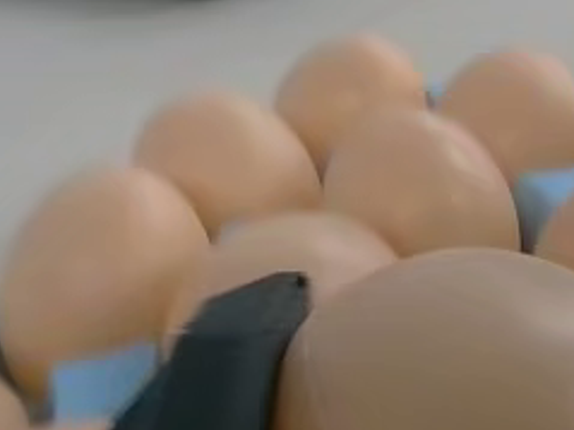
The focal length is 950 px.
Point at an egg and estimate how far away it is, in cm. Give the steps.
Position in the image: (409, 174)
Edges: (324, 187), (503, 175)
Size in pixels = √((503 - 324)² + (187 - 175)²) = 179 px
True size ≈ 4.2 cm
Depth = focal length · true size / size in pixels = 950 · 4.2 / 179 = 22.3 cm
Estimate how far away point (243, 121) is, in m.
0.224
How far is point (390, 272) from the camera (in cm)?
8.5
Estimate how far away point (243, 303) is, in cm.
9.0
